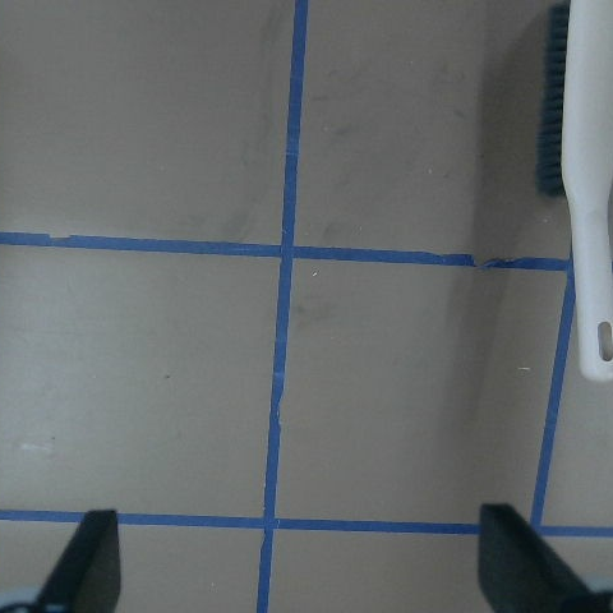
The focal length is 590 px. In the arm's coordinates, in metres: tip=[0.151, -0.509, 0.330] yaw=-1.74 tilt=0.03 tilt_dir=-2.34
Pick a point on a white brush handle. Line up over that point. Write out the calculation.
White brush handle: pixel (597, 37)
Spot straight below the gripper: (257, 332)
Error right in the image: about 0.244 m
Error up in the image: about 0.215 m
Image right, in the arm's axes = (cos(yaw), sin(yaw)) = (cos(-1.74), sin(-1.74)) = (-0.168, -0.986)
Image up, in the arm's axes = (-sin(yaw), cos(yaw)) = (0.986, -0.168)
Move = error right * image right + error up * image up = 0.244 * (-0.168, -0.986) + 0.215 * (0.986, -0.168) = (0.171, -0.277) m
New position = tip + move = (0.151, -0.509) + (0.171, -0.277) = (0.322, -0.786) m
Distance to move = sqrt(0.171^2 + (-0.277)^2) = 0.326 m
Lined up before moving (within 0.02 m)? 0.326 >= 0.02, so no
